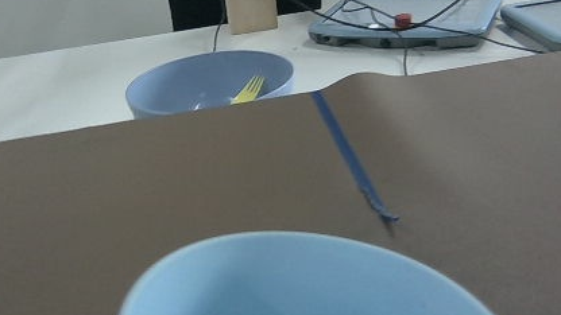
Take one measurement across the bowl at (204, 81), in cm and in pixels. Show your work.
Physical size ≈ 19.7 cm
Edges: (125, 93), (292, 67)
Size in pixels = √((292 - 125)² + (93 - 67)²) = 169 px
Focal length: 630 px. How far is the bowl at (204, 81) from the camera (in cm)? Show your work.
Distance = focal length × physical size / size in pixels = 630 × 19.7 / 169 = 73.4 cm
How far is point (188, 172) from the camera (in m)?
0.51
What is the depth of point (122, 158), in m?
0.55
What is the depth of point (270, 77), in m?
0.78
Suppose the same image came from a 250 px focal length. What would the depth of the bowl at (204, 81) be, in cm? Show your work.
Distance = focal length × physical size / size in pixels = 250 × 19.7 / 169 = 29.1 cm
